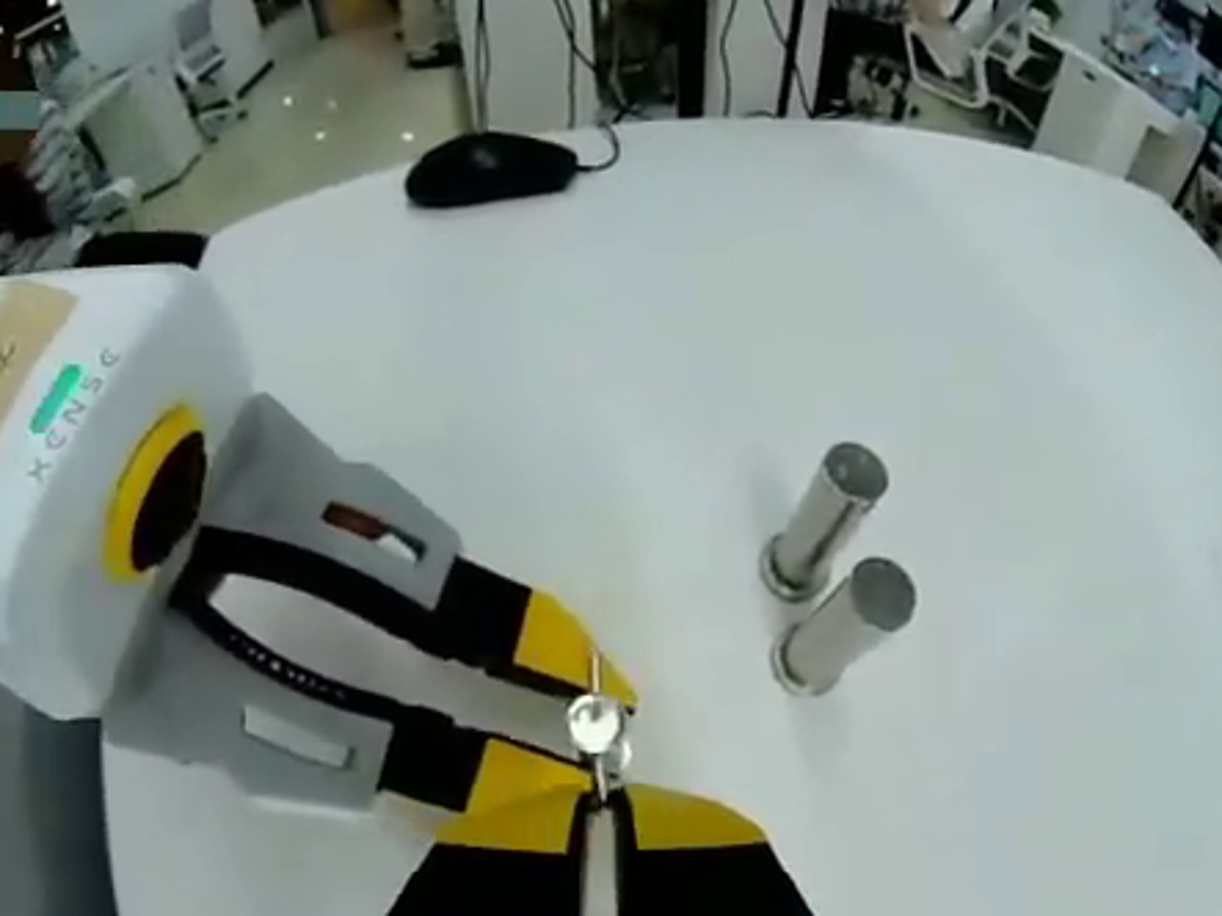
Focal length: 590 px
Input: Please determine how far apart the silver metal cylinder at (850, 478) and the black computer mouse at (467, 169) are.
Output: Straight line: 30.1 centimeters.
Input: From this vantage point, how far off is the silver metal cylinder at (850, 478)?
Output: It's roughly 14.5 centimeters from the lens.
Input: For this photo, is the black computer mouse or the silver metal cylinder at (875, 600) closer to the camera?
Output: Going with the silver metal cylinder.
